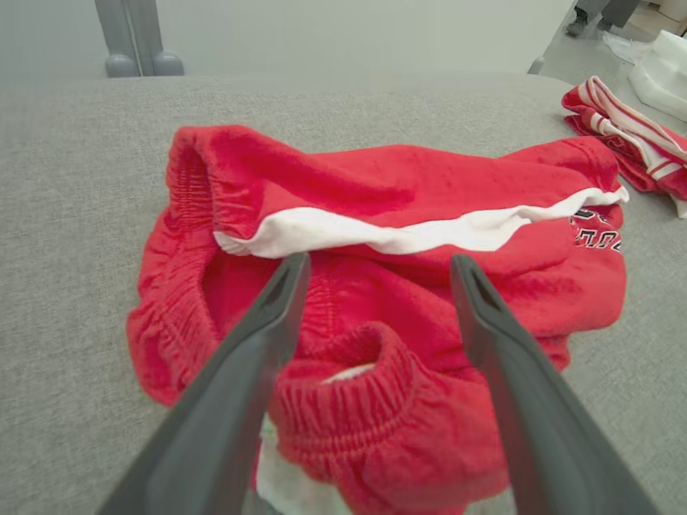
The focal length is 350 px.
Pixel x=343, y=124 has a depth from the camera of 10.8 inches.
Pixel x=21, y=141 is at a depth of 8.1 inches.
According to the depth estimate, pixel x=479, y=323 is 3.0 inches from the camera.
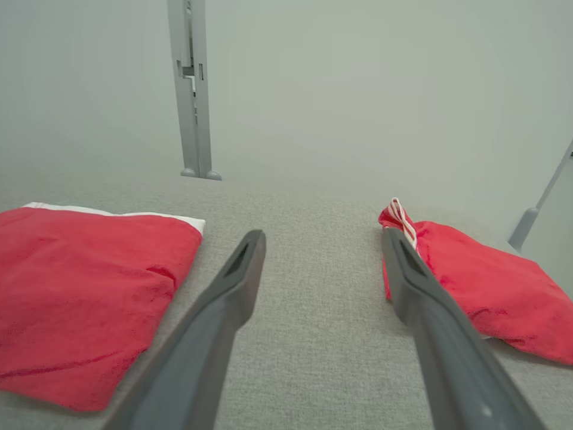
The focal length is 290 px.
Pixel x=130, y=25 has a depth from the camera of 26.0 inches.
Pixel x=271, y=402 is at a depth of 7.6 inches.
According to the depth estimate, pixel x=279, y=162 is 31.5 inches from the camera.
